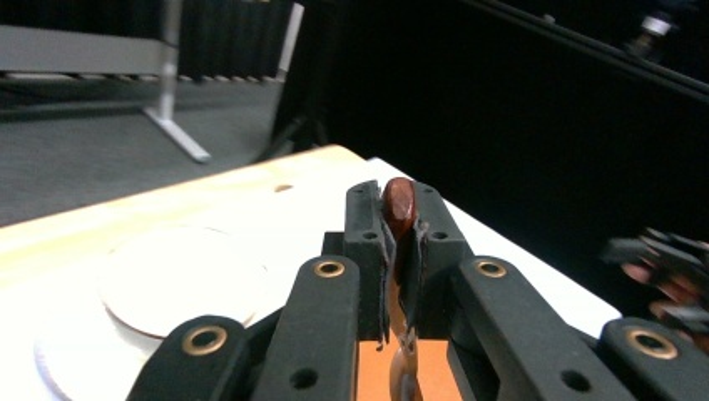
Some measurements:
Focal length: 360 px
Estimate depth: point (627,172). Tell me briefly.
About 1.04 m from the camera.
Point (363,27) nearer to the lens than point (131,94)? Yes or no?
yes
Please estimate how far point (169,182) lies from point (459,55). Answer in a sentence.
They're about 1.18 m apart.
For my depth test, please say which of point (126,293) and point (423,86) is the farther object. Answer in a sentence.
It's point (423,86).
